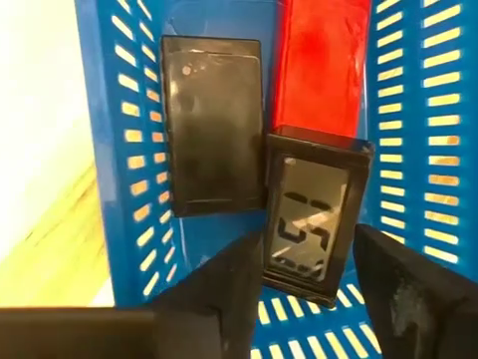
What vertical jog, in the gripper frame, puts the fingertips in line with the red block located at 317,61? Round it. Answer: 0.06 metres up
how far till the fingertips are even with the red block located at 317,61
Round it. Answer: 0.02 metres
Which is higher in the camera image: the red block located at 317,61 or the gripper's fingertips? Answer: the red block located at 317,61
